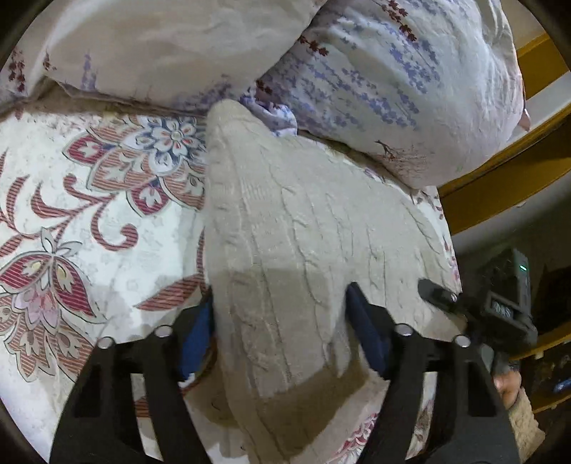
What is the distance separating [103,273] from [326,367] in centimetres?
12.5

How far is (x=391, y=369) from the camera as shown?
0.203 feet

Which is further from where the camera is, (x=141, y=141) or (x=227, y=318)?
(x=141, y=141)

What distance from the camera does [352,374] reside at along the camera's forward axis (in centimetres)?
9.5

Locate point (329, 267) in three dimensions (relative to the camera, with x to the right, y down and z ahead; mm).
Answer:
(23, 17, 113)

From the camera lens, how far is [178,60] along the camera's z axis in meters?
0.107

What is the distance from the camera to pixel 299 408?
0.076 metres

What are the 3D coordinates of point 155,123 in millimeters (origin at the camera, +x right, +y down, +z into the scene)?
(-103, -89, 135)

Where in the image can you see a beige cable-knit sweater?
(296, 228)

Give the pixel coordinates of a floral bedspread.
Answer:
(71, 221)

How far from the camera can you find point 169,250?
11.5 cm

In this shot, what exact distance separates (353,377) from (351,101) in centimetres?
23.6

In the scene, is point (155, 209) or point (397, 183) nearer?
point (155, 209)

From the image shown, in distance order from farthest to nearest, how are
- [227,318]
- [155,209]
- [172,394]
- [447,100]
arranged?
[447,100], [155,209], [227,318], [172,394]

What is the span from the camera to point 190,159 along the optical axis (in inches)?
5.67

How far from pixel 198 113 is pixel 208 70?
0.044 metres

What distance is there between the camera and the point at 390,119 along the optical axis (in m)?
0.204

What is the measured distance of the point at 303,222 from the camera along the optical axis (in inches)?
4.53

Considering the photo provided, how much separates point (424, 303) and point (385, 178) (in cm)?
20.3
